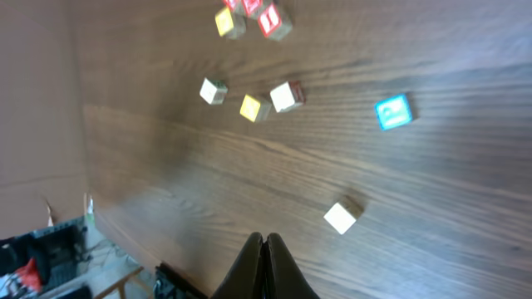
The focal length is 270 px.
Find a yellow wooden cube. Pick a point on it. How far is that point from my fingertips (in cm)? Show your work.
Where the fingertips would meet: pixel (262, 247), depth ~ 9.5 cm
Yellow wooden cube: pixel (255, 108), depth ~ 38.3 cm
Ahead = object depth - fingertip depth = 38.3 - 9.5 = 28.8 cm
Right of the fingertips ~ -1.1 cm
Down from the fingertips ~ -9.2 cm
Total distance = sqrt(ahead**2 + right**2 + down**2) = sqrt(28.8**2 + (-1.1)**2 + (-9.2)**2) = 30.3 cm
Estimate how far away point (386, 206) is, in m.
0.324
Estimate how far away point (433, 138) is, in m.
0.284
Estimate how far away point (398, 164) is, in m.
0.308
